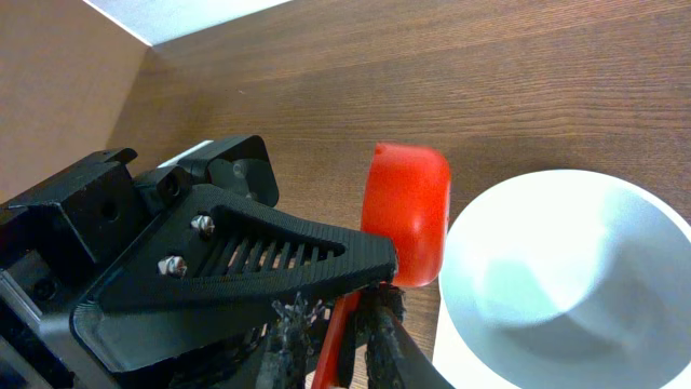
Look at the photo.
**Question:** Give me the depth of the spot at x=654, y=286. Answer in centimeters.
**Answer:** The range from the camera to the spot at x=654, y=286 is 18.8cm.

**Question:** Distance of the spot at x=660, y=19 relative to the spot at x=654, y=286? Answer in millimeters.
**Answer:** Straight-line distance, the spot at x=654, y=286 to the spot at x=660, y=19: 226mm.

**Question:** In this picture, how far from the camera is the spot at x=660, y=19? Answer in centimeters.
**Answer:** Relative to the camera, the spot at x=660, y=19 sits at a depth of 27.8cm.

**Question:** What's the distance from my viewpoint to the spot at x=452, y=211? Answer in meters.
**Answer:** Along the camera's viewing axis, the spot at x=452, y=211 is 0.308m out.

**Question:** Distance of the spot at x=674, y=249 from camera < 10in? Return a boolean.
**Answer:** true

